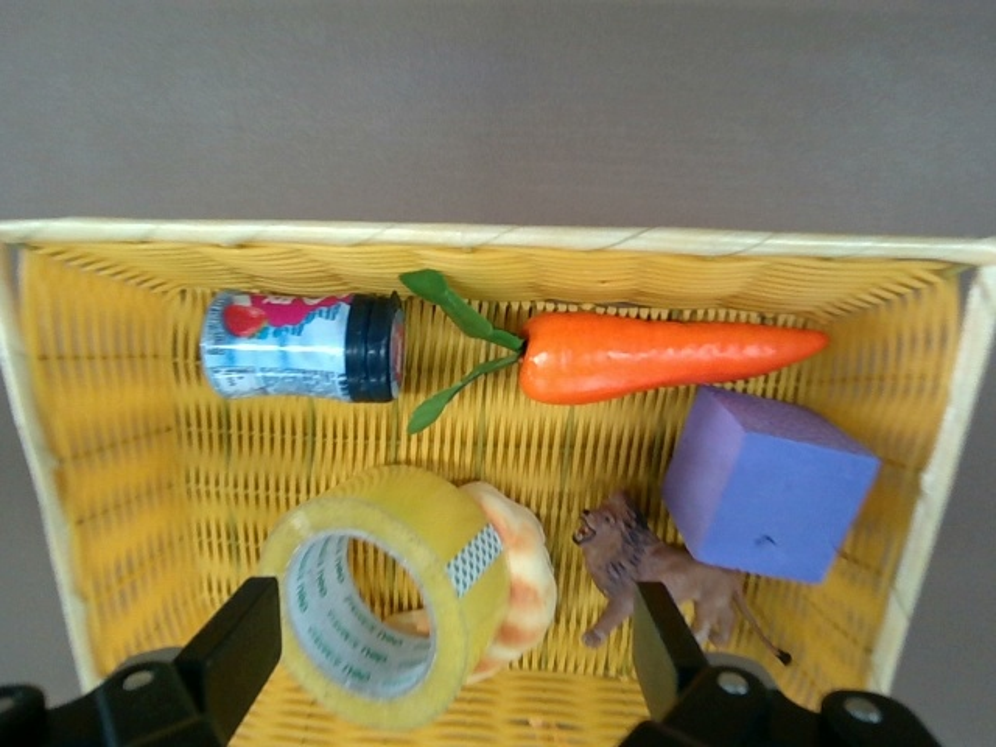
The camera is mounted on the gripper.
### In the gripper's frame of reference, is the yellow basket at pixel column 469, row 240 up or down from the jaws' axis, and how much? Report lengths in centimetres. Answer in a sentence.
The up/down offset of the yellow basket at pixel column 469, row 240 from the tool axis, in the gripper frame, is 10.2 centimeters up.

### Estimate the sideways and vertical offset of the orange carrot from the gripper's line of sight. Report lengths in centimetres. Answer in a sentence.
The in-plane displacement between the gripper axis and the orange carrot amounts to 8.6 centimeters right and 5.6 centimeters up.

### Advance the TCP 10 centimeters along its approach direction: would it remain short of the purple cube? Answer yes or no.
no

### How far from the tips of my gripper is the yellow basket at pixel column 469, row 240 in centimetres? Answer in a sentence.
The Euclidean distance from the gripper fingertips to the yellow basket is 12.3 centimeters.

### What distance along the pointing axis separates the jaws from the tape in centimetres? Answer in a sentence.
To be level with the tape, the gripper must still advance 16.8 centimeters.

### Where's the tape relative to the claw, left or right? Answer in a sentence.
The tape lies to the gripper's left.

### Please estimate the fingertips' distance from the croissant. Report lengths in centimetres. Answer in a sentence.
Measured from the fingertips, the croissant is 14.0 centimeters away.

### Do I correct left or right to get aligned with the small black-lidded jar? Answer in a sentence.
From the hand's current position, the small black-lidded jar is to the left.

